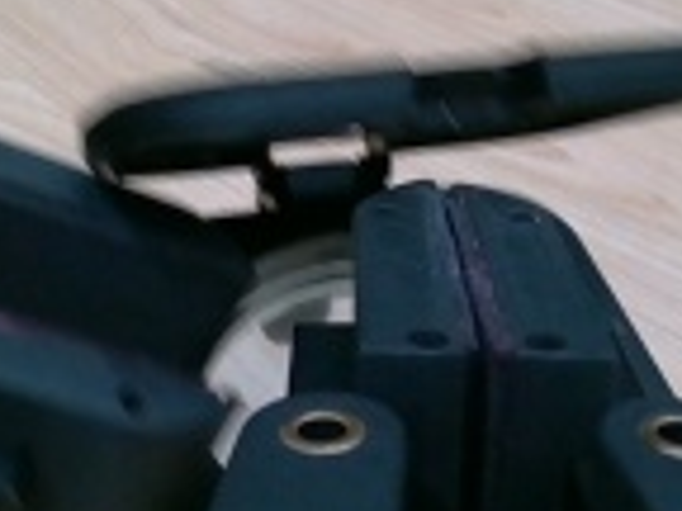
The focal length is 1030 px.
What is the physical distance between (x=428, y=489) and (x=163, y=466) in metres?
0.036

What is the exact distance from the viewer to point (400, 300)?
0.087 m

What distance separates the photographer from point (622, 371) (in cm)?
8.2

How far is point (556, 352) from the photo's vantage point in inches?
3.08

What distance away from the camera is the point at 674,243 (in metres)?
0.290

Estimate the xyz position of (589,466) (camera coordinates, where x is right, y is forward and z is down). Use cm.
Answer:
(1.8, 7.4, 1.5)

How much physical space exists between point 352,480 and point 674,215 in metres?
0.253

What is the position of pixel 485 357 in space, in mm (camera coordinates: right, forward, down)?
(11, 81, 8)

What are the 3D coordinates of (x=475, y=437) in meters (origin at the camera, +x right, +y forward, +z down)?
(0.011, 0.083, 0.015)

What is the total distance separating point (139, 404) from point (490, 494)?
4.1cm

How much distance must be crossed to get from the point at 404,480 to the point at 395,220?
0.042 m

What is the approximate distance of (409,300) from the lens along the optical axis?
0.286ft

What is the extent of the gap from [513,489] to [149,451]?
41 mm

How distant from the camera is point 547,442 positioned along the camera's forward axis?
0.259 feet

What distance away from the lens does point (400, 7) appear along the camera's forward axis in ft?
1.275

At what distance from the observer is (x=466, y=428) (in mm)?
82

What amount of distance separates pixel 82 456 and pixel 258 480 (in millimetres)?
41

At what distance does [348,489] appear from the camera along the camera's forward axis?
0.067m
